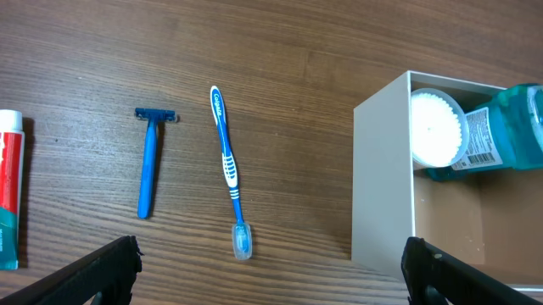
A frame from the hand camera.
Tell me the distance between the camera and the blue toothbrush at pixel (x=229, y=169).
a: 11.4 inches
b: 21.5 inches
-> a
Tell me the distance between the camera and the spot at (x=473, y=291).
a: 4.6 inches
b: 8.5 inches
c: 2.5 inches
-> c
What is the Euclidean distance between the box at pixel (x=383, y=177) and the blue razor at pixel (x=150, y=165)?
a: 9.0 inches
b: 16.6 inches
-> a
